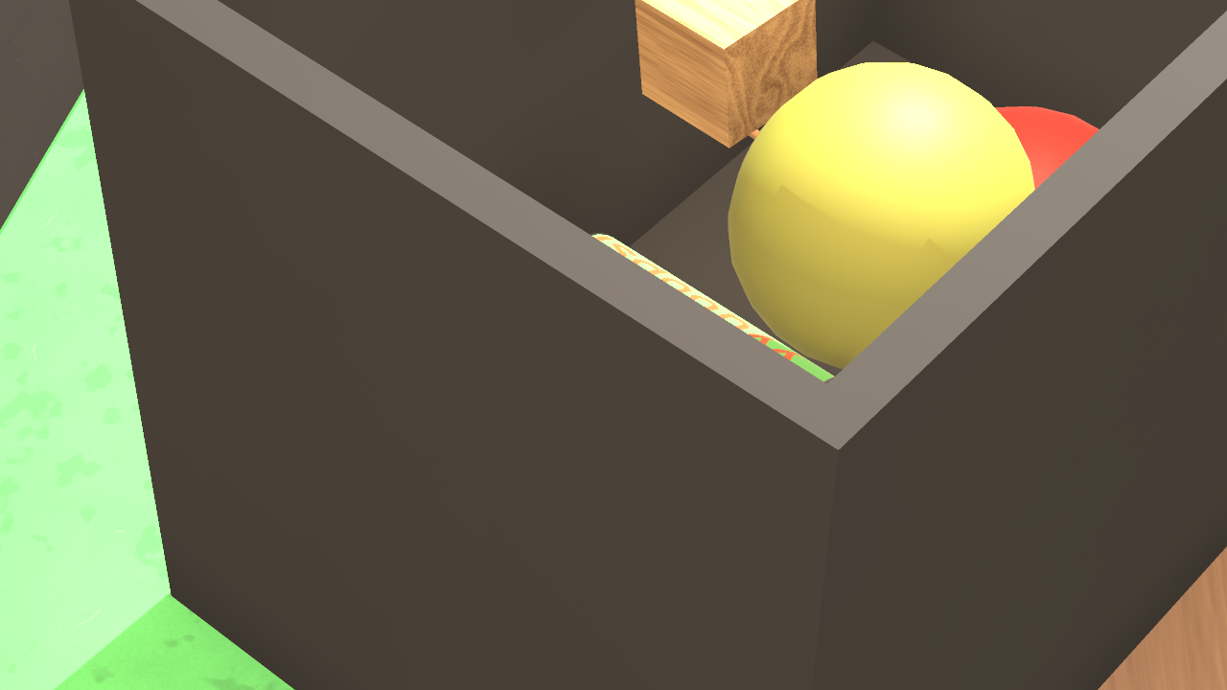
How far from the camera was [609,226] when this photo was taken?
0.817 meters

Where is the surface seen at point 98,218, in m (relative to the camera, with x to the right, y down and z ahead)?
(-0.151, -0.037, 0.845)

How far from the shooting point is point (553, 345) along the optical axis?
1.796 ft

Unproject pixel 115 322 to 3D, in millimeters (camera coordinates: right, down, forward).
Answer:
(-141, -6, 818)

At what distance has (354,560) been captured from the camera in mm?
664

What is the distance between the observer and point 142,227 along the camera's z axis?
637 mm

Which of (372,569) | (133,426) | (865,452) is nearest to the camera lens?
(865,452)

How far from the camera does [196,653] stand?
29.22 inches

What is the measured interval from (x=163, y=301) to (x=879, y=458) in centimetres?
20.1

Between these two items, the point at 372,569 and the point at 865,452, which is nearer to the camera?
the point at 865,452

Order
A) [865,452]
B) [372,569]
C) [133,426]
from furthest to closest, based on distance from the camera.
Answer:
[133,426] > [372,569] > [865,452]

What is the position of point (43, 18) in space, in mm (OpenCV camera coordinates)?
(-267, -153, 1350)

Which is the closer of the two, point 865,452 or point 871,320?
point 865,452

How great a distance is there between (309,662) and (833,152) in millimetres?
183

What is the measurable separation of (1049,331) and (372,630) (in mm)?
198

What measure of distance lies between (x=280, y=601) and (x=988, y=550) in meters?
0.192

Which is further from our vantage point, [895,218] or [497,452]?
[895,218]

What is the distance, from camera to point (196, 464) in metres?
0.692

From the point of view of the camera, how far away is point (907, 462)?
0.534 metres

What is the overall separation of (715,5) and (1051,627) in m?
0.167

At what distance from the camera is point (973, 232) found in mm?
669

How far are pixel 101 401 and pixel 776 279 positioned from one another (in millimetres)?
218

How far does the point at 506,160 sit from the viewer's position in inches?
29.60
